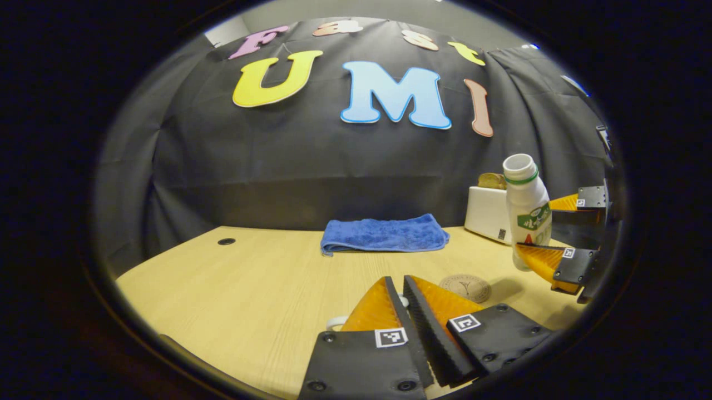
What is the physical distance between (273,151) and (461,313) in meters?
0.608

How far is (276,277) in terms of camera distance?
0.944ft

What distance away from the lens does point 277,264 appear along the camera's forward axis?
342 mm

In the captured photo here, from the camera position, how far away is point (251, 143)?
0.494 meters

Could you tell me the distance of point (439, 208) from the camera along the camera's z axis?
58.0 centimetres

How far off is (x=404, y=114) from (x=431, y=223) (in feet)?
1.394

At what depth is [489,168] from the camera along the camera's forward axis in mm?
569

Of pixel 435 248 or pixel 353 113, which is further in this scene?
pixel 353 113

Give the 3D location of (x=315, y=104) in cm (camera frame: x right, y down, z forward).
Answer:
(-13.9, -37.6, 50.2)

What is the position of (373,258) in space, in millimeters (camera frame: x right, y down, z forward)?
(41, 150, 391)

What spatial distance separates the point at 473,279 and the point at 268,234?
0.594 metres

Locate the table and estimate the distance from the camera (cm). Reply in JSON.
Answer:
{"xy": [245, 289], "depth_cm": 22.9}

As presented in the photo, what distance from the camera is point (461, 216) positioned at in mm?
591

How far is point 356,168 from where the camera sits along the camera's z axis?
539 millimetres

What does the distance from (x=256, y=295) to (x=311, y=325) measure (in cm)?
11.6

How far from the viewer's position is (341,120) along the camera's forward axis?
516 mm

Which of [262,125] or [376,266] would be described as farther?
[262,125]
